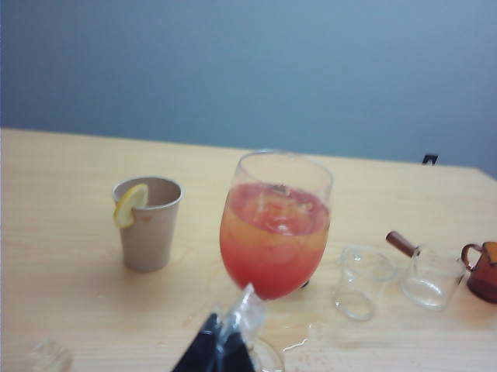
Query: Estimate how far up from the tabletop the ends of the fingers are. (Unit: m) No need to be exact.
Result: 0.21
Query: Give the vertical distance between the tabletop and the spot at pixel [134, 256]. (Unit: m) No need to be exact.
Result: 0.02
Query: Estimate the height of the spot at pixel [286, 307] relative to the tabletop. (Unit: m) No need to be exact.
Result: 0.00
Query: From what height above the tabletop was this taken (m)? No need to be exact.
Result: 0.29
